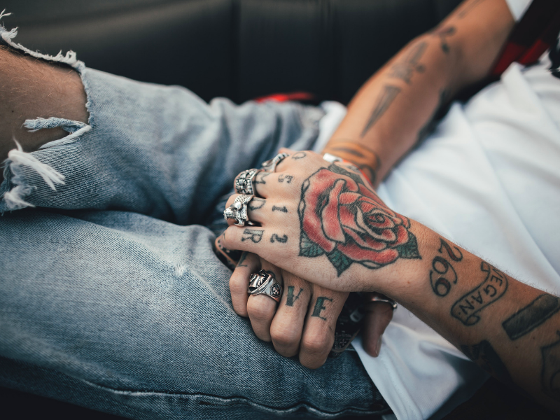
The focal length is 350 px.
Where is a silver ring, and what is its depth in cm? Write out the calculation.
Position in the image: (264, 285)
Opposite edges: (249, 278), (281, 293)
Size in the image = √((281 - 249)² + (293 - 278)²) = 35 px
Physical size ≈ 2.6 cm
Distance = focal length × physical size / size in the image = 350 × 2.6 / 35 = 26.0 cm
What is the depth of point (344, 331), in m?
0.27
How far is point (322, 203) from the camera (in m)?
0.26
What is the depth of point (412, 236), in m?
0.25
